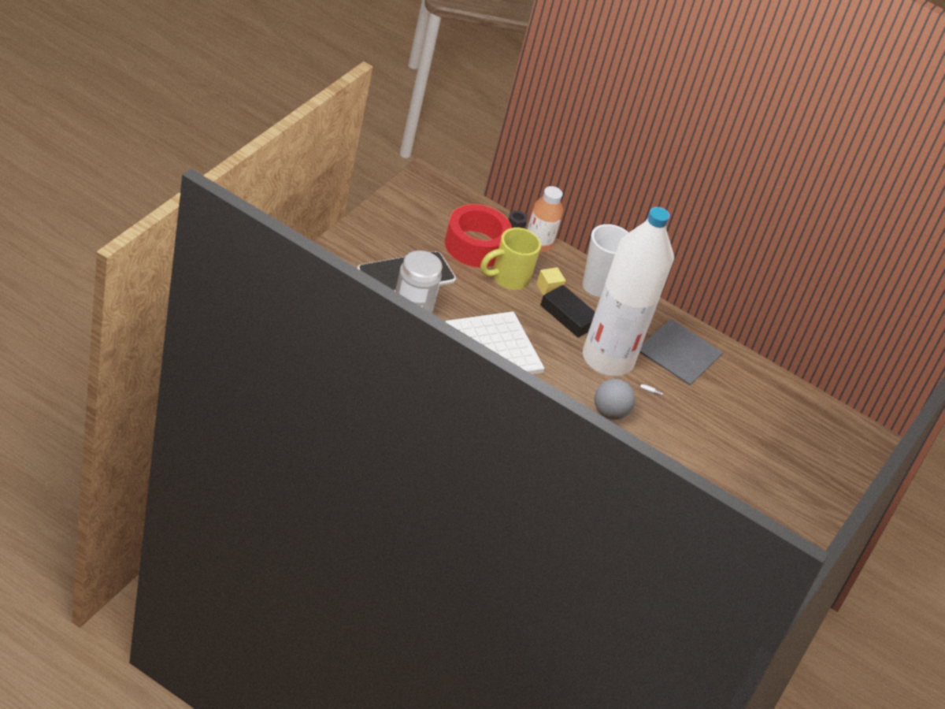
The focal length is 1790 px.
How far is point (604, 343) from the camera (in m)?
2.860
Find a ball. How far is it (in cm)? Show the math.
Pixel: (614, 399)
Edge pixels: (594, 399), (635, 399)
Apparent span = 635 - 594 = 41 px
Actual span ≈ 6.2 cm
Distance from the camera = focal length × actual span / apparent span = 1790 × 6.2 / 41 = 270.7 cm
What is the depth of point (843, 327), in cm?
333.4
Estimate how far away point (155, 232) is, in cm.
277.9
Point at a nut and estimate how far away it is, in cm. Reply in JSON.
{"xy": [517, 219], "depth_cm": 312.8}
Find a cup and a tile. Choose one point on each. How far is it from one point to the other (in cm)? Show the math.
Cup: at (601, 257), depth ≈ 296.1 cm
Tile: at (680, 351), depth ≈ 296.7 cm
Gap across the image ≈ 20.4 cm
Depth gap = 296.7 - 296.1 = 0.6 cm
Straight-line distance = √(gap across the image² + depth gap²) = √(20.4² + 0.6²) = 20.4 cm
